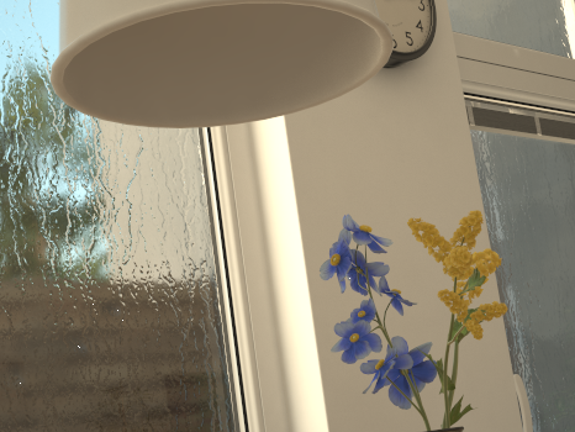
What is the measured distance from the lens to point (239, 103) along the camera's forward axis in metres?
0.85

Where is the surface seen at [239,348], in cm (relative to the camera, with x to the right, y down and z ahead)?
(-11, 31, 255)

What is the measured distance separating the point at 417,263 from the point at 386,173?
242 mm

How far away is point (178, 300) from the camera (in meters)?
2.49

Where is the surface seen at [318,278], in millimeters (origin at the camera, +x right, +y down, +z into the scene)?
(74, 145, 2538)

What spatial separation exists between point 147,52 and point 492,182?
8.20 feet

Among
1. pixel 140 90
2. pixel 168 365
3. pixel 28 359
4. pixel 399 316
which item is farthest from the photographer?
pixel 399 316

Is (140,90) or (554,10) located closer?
(140,90)

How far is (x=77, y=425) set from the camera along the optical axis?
2.25 m

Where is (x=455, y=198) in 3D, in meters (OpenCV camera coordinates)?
(0.45, -0.05, 2.92)

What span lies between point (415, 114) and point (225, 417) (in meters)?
0.97

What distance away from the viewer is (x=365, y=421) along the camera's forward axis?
8.24ft

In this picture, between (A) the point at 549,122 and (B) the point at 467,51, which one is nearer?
(B) the point at 467,51

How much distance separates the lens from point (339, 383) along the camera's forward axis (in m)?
2.49

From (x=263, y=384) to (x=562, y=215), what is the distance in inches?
52.3

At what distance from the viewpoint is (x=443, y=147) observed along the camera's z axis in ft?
9.66

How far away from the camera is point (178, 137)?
2.61 meters

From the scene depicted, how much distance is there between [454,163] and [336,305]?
635 mm

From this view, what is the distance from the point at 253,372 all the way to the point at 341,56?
5.87 feet

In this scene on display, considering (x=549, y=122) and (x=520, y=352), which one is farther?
(x=549, y=122)

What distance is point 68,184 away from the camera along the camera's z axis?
239 centimetres

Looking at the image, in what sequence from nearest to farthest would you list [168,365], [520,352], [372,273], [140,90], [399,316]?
[140,90] < [372,273] < [168,365] < [399,316] < [520,352]

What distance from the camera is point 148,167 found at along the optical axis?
2537 mm
